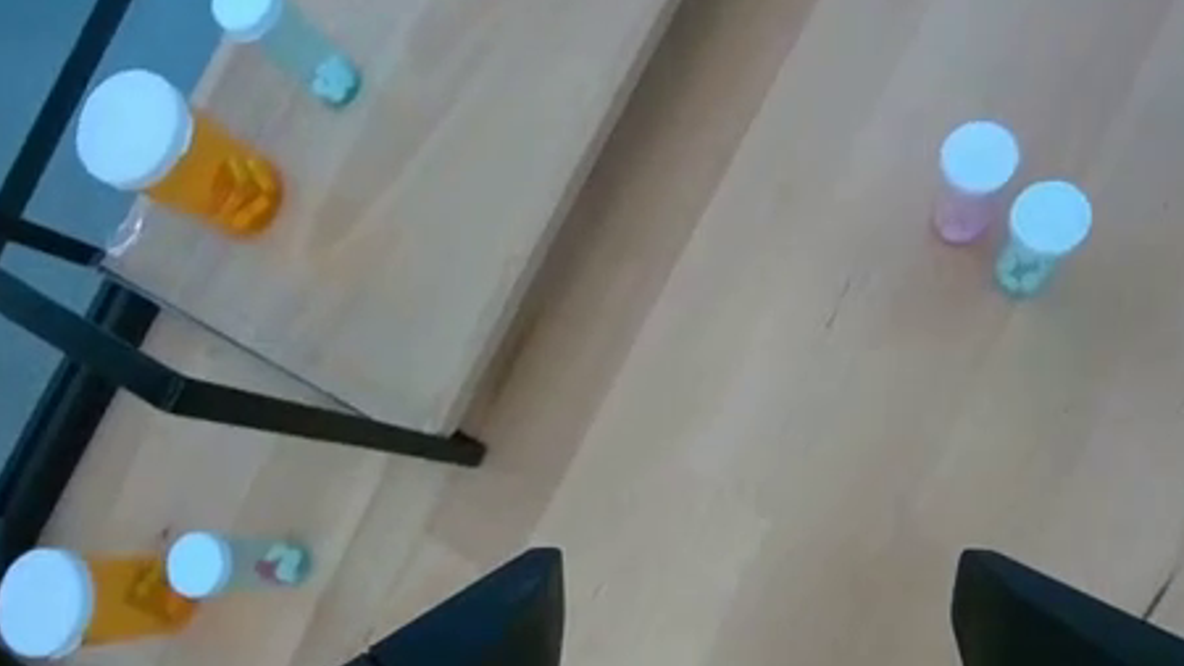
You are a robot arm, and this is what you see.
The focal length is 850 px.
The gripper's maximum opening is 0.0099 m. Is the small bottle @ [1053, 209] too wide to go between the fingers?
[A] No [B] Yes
[B] Yes

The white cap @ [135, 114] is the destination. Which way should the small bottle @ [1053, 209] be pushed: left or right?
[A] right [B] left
[B] left

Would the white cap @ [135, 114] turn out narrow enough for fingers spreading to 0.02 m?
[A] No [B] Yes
[A] No

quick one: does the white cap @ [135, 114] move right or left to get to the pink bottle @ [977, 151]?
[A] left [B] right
[B] right

